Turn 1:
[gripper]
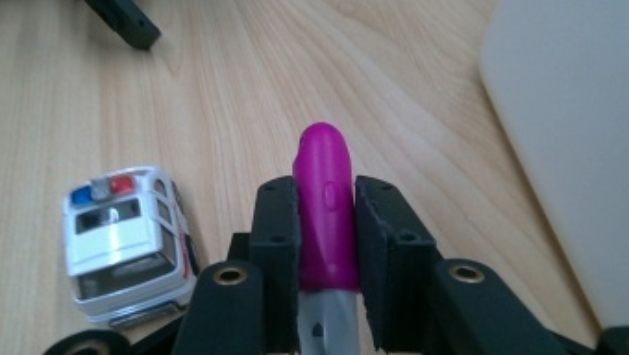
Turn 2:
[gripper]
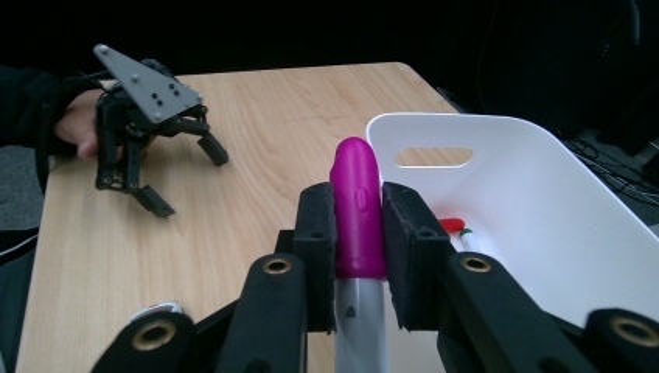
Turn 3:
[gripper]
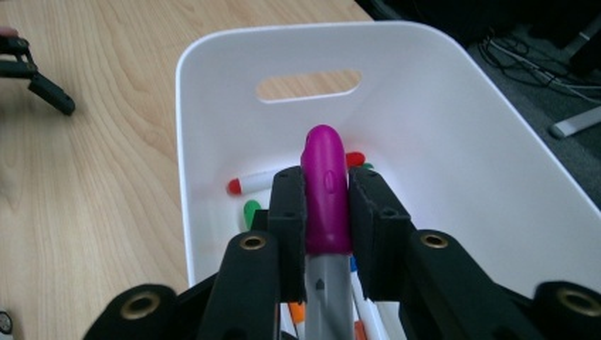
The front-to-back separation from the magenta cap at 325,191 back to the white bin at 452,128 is 4.6 in.
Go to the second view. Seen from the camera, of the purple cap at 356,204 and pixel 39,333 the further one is pixel 39,333.
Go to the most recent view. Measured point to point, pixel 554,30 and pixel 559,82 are 14.8 in apart.
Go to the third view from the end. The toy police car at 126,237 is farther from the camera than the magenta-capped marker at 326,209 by 0.9 in.
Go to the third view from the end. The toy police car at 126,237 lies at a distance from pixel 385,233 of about 3.4 in.
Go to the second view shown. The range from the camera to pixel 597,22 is 46.7 in.
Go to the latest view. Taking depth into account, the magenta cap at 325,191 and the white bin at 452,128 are 6.2 in apart.
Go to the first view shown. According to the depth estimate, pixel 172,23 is 10.0 in from the camera.
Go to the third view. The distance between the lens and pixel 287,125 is 10.4 in.
